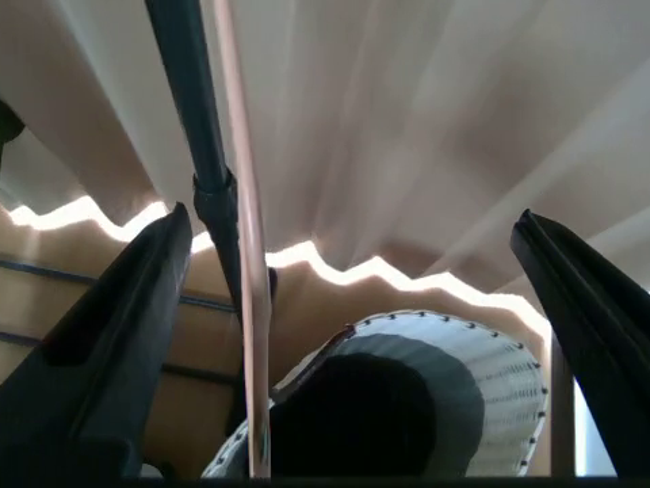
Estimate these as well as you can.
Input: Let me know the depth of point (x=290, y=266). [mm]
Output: Approximately 1072 mm.
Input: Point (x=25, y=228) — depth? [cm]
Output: Approximately 103.3 cm.
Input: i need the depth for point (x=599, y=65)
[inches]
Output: Approximately 16.9 in.
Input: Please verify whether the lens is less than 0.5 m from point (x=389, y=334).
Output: No.
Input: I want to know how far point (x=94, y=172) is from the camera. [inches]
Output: Approximately 32.2 in.
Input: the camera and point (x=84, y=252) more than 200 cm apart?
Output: No.
